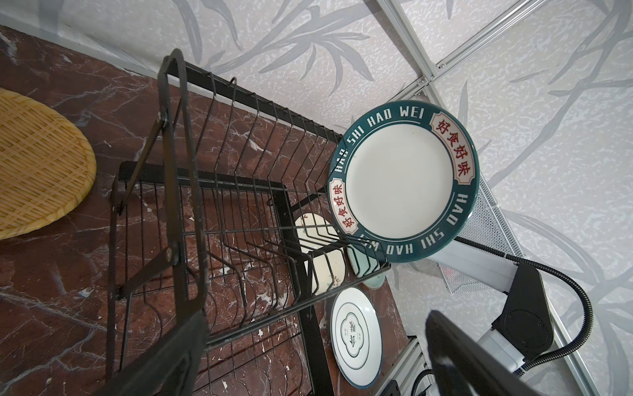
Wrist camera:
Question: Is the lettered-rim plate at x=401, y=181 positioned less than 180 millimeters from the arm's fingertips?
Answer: no

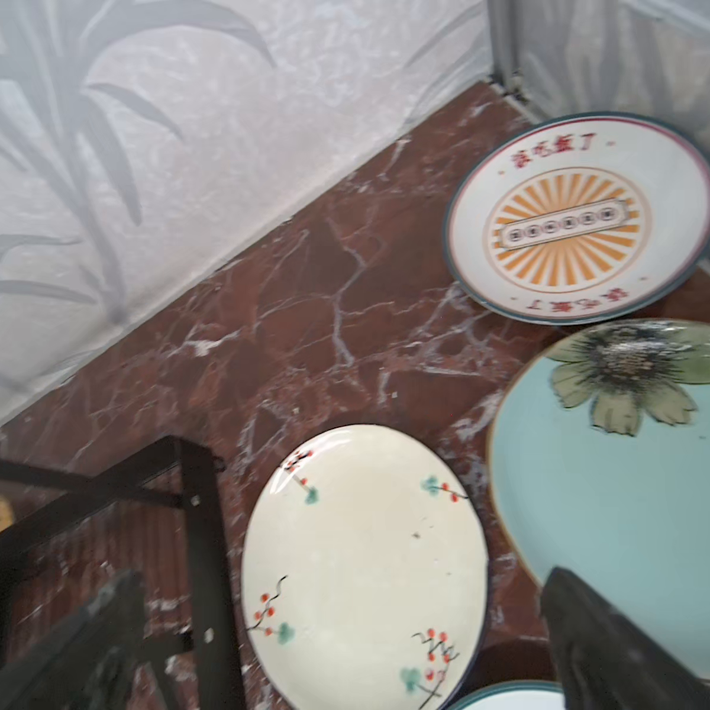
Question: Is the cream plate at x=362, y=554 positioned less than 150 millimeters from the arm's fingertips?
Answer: no

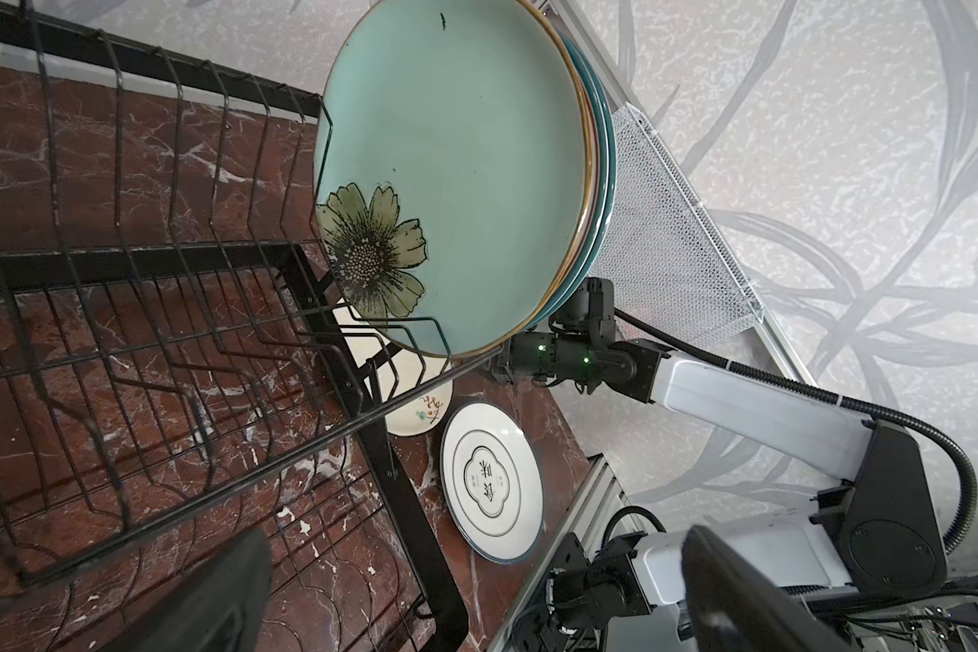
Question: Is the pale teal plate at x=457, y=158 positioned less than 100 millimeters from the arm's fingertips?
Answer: no

